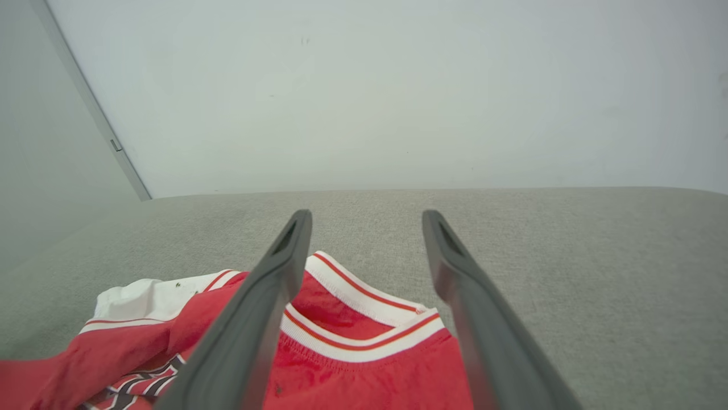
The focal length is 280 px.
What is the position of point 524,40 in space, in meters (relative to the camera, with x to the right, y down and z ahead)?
(0.268, -0.270, 0.450)

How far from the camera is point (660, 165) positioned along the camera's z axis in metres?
0.48

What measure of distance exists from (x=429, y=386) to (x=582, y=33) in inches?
21.81

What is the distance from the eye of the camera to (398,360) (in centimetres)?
19.2

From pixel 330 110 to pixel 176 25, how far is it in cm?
39.1

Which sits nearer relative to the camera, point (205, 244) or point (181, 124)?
point (205, 244)

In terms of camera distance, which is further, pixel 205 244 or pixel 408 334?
pixel 205 244

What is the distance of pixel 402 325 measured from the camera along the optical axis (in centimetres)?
20.7

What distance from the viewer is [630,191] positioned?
359 mm

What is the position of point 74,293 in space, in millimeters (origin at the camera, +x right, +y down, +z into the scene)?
(-355, 112, 324)

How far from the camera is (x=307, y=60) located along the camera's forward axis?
1.829 feet

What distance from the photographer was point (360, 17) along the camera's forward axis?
497 millimetres

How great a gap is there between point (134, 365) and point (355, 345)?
0.17 m

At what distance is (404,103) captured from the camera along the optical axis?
546mm

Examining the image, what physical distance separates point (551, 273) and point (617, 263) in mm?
64

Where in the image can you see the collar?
(364, 324)

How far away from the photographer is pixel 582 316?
20.6 centimetres

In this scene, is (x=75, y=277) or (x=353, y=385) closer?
(x=353, y=385)
